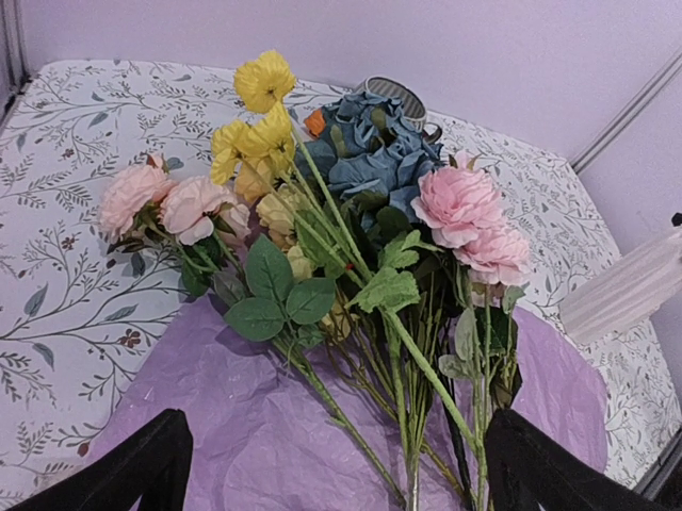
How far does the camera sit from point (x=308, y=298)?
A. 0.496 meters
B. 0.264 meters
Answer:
B
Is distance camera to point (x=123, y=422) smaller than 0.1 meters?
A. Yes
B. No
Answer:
B
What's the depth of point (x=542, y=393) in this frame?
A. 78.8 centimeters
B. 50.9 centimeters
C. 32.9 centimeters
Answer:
C
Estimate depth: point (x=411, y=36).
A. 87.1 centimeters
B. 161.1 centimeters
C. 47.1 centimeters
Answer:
C
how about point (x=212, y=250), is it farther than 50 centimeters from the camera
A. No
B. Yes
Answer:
A
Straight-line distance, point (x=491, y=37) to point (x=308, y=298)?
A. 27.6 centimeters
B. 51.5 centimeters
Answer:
B
